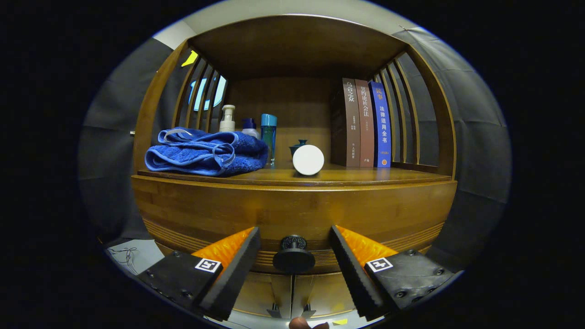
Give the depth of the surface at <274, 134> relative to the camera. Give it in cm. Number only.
37.5
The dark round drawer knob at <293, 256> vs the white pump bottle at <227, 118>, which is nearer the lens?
dark round drawer knob
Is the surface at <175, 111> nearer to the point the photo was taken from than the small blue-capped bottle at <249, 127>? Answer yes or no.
yes
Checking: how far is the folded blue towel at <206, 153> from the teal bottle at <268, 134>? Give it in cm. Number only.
21.6
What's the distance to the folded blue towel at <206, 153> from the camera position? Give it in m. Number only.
0.163
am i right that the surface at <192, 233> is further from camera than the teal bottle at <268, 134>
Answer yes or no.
no
